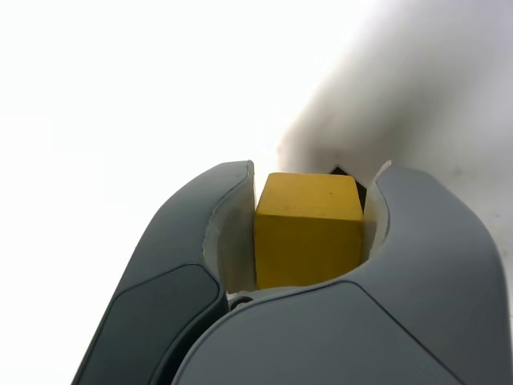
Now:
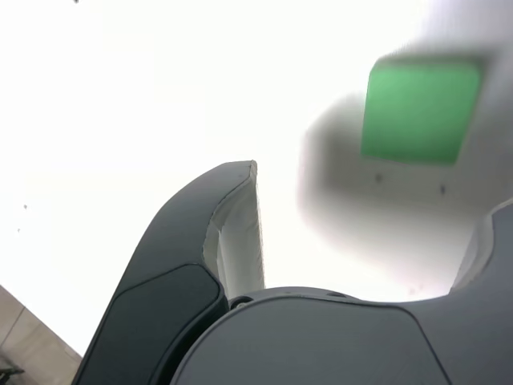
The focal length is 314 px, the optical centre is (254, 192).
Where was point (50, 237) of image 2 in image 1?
out of view
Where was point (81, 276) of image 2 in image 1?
out of view
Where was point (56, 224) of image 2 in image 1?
out of view
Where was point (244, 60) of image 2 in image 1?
out of view
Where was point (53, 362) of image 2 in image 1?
out of view
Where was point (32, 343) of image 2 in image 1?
out of view
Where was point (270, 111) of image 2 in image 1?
out of view
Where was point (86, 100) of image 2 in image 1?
out of view
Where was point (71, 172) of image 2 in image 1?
out of view
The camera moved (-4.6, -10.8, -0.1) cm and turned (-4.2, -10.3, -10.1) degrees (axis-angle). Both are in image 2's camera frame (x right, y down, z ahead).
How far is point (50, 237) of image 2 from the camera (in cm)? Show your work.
Same point in image 1: out of view, so can't triangulate
Estimated depth ~ 38.3 cm
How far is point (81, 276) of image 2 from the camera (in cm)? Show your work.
Same point in image 1: out of view, so can't triangulate
Estimated depth ~ 39.9 cm
